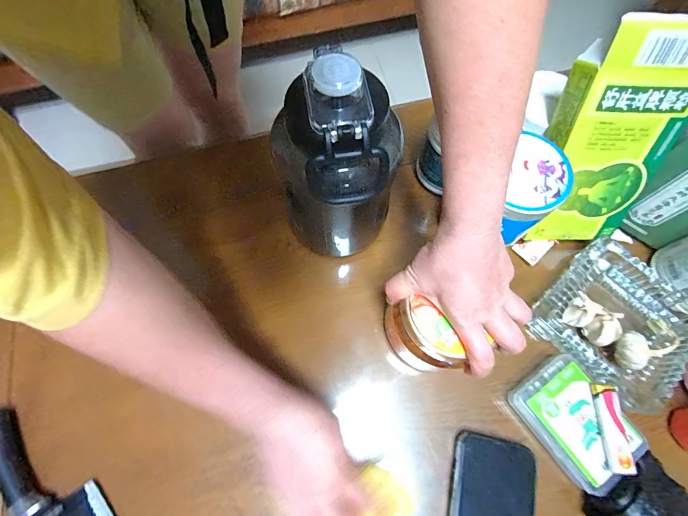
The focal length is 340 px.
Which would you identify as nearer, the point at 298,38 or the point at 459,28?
the point at 459,28

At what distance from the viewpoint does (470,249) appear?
26.4 centimetres

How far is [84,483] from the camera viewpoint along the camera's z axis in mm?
352

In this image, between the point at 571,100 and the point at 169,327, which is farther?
the point at 571,100

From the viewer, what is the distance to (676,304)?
404 mm

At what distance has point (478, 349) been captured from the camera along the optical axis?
29.1 centimetres

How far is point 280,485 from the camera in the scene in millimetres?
295

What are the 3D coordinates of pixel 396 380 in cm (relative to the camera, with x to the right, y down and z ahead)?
(6.2, 14.4, 40.1)

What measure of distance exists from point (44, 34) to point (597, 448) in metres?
0.69

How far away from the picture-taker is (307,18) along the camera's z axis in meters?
1.03

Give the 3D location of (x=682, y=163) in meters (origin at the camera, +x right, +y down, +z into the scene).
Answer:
(0.359, -0.100, 0.362)

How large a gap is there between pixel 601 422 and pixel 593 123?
301mm

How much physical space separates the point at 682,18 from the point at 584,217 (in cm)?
19.7

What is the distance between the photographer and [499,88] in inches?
7.93

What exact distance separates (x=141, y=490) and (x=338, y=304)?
0.28 meters

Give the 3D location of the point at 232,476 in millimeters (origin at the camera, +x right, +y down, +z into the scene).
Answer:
(-118, 232, 361)

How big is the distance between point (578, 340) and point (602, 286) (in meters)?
0.10

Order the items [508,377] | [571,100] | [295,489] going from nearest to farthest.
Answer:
1. [295,489]
2. [571,100]
3. [508,377]

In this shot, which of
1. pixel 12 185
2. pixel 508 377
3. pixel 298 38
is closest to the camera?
pixel 12 185

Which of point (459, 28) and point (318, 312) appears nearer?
point (459, 28)

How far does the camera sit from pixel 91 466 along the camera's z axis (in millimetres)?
359

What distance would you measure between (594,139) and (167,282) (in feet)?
1.41

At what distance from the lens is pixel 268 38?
3.452 ft
